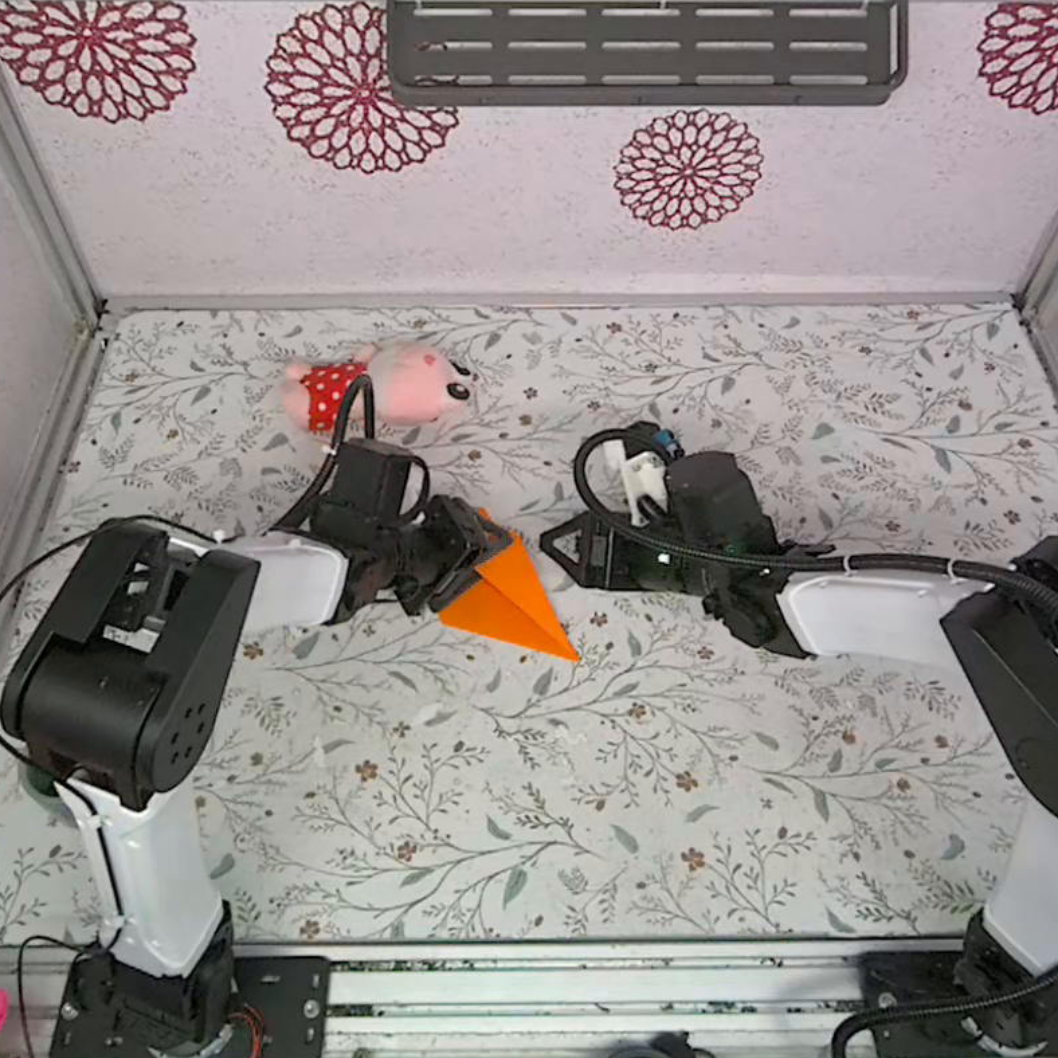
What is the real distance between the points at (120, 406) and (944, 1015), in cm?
98.1
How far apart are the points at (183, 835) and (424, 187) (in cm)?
75.6
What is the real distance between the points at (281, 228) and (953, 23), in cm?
76.8
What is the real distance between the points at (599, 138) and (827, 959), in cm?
82.1
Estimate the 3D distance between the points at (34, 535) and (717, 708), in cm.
71.9
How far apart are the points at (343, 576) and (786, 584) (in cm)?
31.6
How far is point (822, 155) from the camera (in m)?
1.133
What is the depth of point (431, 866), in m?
0.829
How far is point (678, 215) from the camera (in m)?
1.200
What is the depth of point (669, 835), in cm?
84.1
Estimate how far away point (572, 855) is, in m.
0.830
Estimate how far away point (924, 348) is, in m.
1.197
